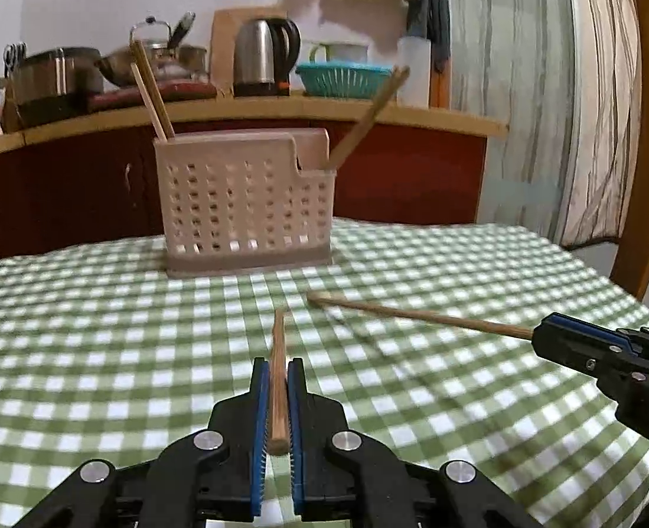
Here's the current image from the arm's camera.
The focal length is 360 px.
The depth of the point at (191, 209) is 0.340 m.
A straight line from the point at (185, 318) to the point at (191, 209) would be 0.112 m long.
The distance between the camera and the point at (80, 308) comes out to 0.293 m.
